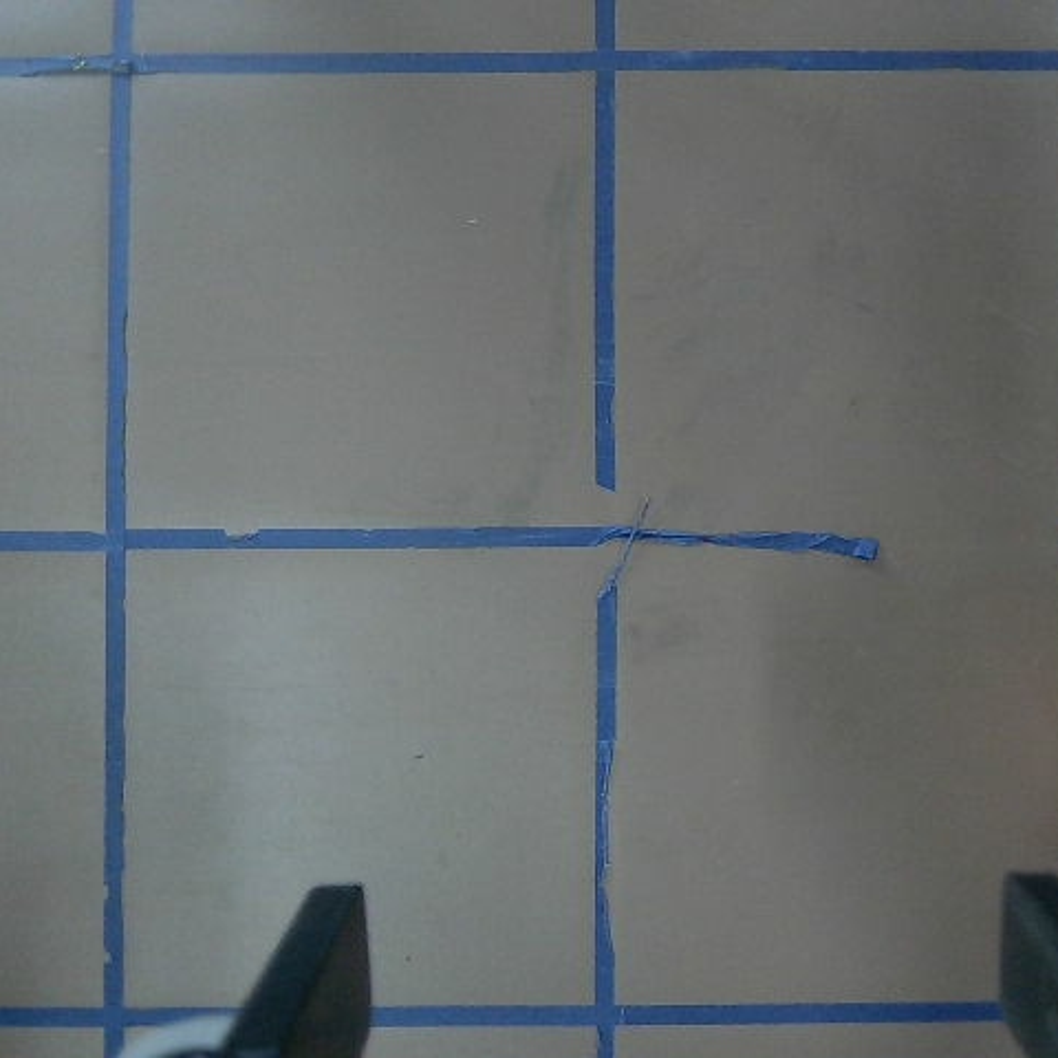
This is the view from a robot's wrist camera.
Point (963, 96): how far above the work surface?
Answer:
roughly 0 millimeters
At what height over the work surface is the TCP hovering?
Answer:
roughly 346 millimeters
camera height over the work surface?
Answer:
roughly 507 millimeters
